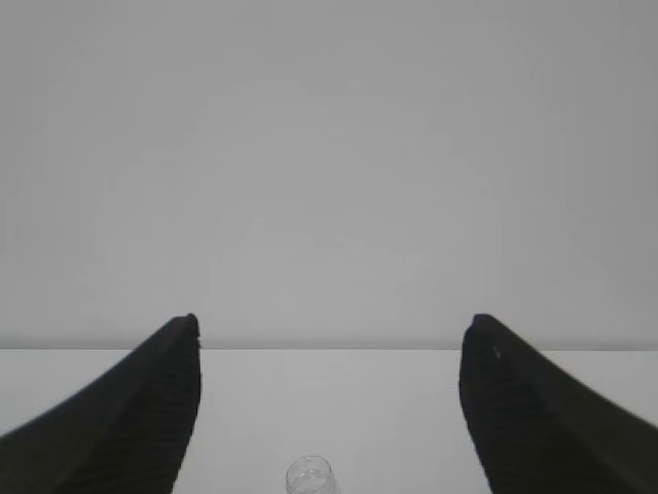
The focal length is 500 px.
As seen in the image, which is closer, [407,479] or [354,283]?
[407,479]

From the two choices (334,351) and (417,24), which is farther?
(334,351)

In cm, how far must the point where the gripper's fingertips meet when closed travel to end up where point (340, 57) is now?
43.8

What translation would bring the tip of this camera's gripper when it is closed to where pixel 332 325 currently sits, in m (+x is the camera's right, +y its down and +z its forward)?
(0.003, 0.102, 0.541)

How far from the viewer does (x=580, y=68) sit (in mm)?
493

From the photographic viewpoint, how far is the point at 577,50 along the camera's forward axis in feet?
1.60

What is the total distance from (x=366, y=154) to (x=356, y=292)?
182 millimetres

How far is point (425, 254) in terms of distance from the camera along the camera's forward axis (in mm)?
599

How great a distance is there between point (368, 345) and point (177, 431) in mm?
578

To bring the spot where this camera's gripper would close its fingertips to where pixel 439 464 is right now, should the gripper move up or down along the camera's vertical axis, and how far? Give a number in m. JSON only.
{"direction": "down", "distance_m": 0.202}

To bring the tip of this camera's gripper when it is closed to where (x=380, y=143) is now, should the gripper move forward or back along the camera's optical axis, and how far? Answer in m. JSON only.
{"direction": "forward", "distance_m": 0.424}

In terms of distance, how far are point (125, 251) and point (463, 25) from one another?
477mm

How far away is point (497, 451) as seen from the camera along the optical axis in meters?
0.10

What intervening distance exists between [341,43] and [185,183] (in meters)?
0.24

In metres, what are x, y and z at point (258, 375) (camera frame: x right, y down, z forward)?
(-0.092, 0.186, 0.640)

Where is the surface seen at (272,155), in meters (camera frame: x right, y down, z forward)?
(-0.065, -0.081, 0.565)

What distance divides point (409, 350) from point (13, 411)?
0.50 metres

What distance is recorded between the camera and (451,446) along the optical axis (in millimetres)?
506

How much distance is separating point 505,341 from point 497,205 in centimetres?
48.6

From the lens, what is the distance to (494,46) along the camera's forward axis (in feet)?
1.62

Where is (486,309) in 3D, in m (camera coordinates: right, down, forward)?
(0.191, 0.100, 0.624)

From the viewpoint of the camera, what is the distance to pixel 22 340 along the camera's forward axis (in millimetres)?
730

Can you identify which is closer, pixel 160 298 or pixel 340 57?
pixel 340 57

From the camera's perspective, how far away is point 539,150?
1.743 ft

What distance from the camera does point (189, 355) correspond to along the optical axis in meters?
0.11
